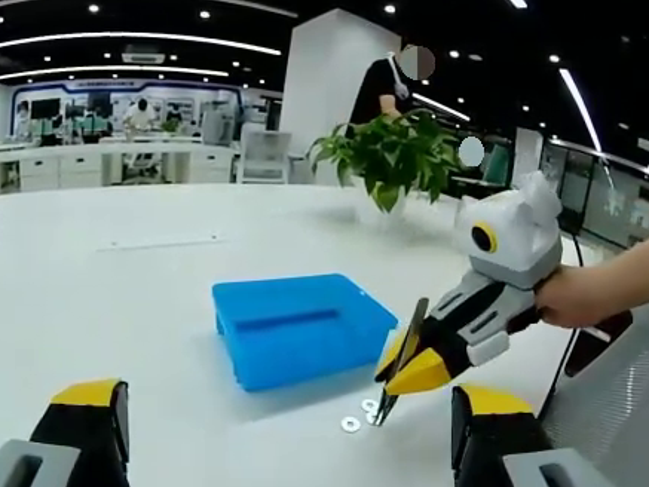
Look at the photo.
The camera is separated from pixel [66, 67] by 331 cm.
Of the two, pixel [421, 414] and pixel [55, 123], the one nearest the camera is pixel [421, 414].
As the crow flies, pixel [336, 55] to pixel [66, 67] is 461 cm.
